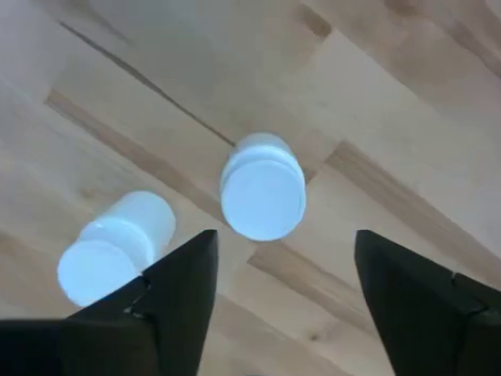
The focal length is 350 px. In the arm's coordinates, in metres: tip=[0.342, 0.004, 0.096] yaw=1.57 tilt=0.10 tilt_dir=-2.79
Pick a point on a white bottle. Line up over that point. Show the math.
White bottle: at (120, 244)
Where the gripper would land: (290, 211)
Gap right in the picture ~ -0.075 m
Gap up in the picture ~ -0.018 m
Picture right, in the arm's axes = (cos(yaw), sin(yaw)) = (cos(1.57), sin(1.57)) = (0.001, 1.000)
Picture up, in the arm's axes = (-sin(yaw), cos(yaw)) = (-1.000, 0.001)
Move = gap right * picture right + gap up * picture up = -0.075 * (0.001, 1.000) + (-0.018) * (-1.000, 0.001) = (0.018, -0.075) m
New position = tip + move = (0.342, 0.004) + (0.018, -0.075) = (0.360, -0.071) m
Length of the move = sqrt(0.018**2 + (-0.075)**2) = 0.077 m
Lined up to begin with (within 0.02 m)? 0.077 >= 0.02, so no
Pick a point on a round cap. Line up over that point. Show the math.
Round cap: at (97, 270)
Where the gripper would land: (290, 211)
Gap right in the picture ~ -0.085 m
Gap up in the picture ~ -0.028 m
Picture right, in the arm's axes = (cos(yaw), sin(yaw)) = (cos(1.57), sin(1.57)) = (0.001, 1.000)
Picture up, in the arm's axes = (-sin(yaw), cos(yaw)) = (-1.000, 0.001)
Move = gap right * picture right + gap up * picture up = -0.085 * (0.001, 1.000) + (-0.028) * (-1.000, 0.001) = (0.028, -0.085) m
New position = tip + move = (0.342, 0.004) + (0.028, -0.085) = (0.370, -0.081) m
Length of the move = sqrt(0.028**2 + (-0.085)**2) = 0.089 m
Lined up to begin with (within 0.02 m)? 0.089 >= 0.02, so no
